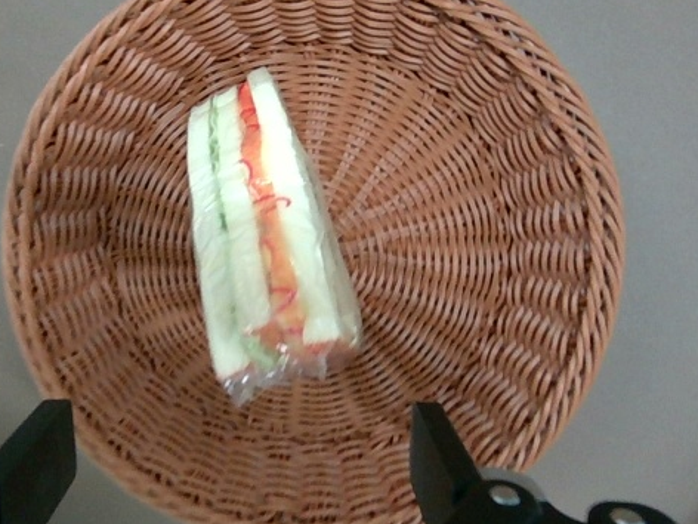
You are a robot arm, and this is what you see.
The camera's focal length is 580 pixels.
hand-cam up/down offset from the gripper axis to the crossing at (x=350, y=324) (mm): crossing not visible
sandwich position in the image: (x=263, y=242)
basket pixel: (x=478, y=236)
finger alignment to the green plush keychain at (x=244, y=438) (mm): green plush keychain not found
